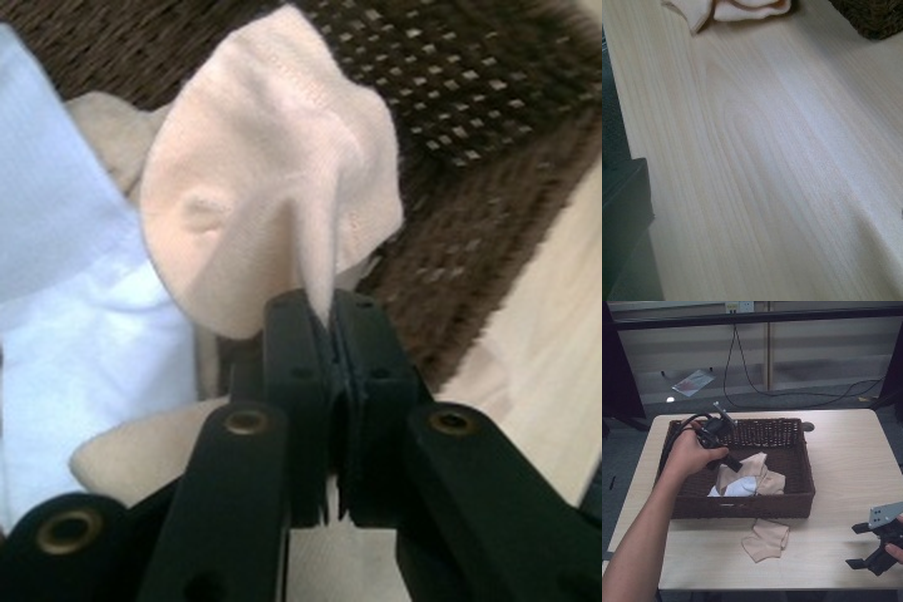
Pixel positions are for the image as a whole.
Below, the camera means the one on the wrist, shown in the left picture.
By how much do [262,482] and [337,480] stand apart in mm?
30

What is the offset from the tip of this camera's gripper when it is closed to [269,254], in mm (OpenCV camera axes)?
(-9, -18, 11)

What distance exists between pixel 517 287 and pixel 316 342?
263 millimetres

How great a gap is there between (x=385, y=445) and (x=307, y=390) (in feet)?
0.05

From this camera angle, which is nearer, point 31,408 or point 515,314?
point 31,408

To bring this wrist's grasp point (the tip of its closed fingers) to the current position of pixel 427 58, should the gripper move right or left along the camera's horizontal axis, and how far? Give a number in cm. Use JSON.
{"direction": "right", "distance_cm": 5.4}

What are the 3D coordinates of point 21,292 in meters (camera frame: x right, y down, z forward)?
(-0.114, -0.004, 0.215)

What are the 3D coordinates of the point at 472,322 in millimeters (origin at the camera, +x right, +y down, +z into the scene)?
(54, 7, 175)

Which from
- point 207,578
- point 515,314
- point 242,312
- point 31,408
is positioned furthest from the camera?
point 515,314

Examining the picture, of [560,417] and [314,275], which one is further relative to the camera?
[560,417]

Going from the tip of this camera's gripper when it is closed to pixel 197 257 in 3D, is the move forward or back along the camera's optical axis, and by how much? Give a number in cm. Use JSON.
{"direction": "forward", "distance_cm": 2.0}

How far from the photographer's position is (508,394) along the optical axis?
1.019 ft

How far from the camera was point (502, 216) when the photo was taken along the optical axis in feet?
0.68

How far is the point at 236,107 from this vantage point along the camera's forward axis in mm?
114

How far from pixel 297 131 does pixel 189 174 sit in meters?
0.03

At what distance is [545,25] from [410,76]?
2.76 inches

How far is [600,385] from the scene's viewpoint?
1.101ft

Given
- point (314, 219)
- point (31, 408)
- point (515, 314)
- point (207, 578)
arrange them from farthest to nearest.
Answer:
point (515, 314)
point (31, 408)
point (314, 219)
point (207, 578)

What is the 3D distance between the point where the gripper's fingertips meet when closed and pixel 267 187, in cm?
3.4

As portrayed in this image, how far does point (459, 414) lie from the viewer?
0.245ft

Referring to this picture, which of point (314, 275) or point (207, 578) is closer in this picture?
point (207, 578)

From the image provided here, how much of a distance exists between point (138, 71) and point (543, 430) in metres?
0.29

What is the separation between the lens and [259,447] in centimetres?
6.6

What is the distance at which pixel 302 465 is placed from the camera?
80 millimetres

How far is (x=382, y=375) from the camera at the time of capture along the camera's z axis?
0.08 metres

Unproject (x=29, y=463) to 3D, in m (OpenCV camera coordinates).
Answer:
(-0.106, 0.063, 0.205)

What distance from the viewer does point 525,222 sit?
18.9 centimetres
